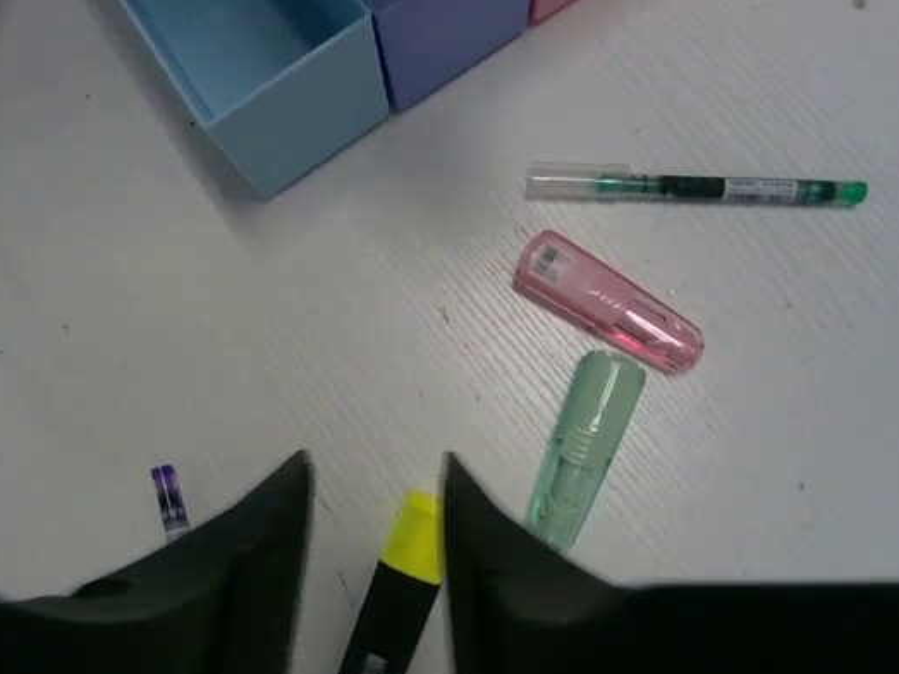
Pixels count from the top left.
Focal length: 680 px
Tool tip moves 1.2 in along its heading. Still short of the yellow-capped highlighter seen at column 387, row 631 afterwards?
No
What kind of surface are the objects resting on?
They are resting on a pale, whitish surface with faint lines and small dark specks.
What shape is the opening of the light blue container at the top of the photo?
Rectangular, with straight sides
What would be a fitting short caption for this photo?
Gripper above scattered stationery
